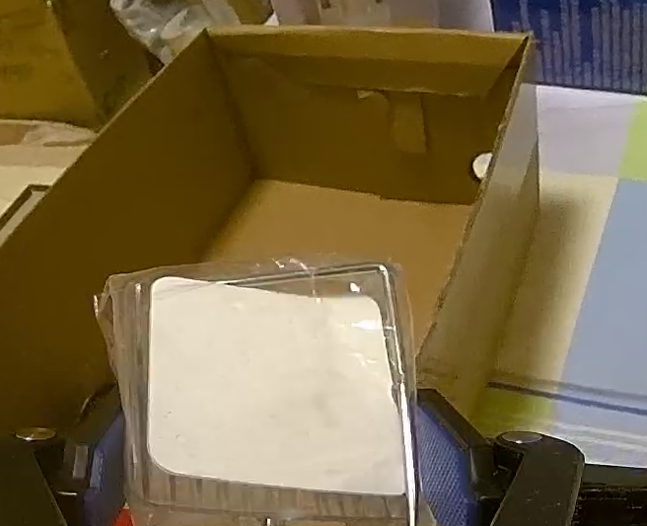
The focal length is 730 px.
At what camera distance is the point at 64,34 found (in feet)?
3.636

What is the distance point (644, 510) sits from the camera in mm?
82

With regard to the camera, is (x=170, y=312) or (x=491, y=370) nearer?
(x=170, y=312)

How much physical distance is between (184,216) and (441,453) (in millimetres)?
372

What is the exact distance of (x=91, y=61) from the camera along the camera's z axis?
1182mm

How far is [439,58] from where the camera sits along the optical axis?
39.8 centimetres

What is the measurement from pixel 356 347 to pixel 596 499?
6.2cm

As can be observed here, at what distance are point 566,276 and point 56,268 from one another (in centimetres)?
28.9

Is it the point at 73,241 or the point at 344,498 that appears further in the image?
the point at 73,241

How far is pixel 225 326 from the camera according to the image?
5.50 inches

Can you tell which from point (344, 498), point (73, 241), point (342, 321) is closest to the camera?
point (344, 498)

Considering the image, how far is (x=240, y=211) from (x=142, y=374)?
38.8 centimetres

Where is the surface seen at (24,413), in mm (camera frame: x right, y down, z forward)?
(-156, 80, 360)

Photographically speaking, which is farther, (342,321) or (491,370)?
(491,370)

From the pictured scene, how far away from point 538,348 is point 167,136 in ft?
0.822

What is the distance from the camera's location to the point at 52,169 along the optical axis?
1.126m

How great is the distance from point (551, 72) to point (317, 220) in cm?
22.0

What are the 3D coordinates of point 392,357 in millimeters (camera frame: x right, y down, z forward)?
(13, 18, 140)

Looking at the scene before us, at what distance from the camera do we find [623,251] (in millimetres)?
425

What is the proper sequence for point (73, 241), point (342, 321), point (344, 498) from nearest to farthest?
point (344, 498)
point (342, 321)
point (73, 241)

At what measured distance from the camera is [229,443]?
0.127 m

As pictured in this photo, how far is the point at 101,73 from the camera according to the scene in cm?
121.4

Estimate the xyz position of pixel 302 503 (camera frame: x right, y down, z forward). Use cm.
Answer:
(-0.3, 4.1, 12.1)
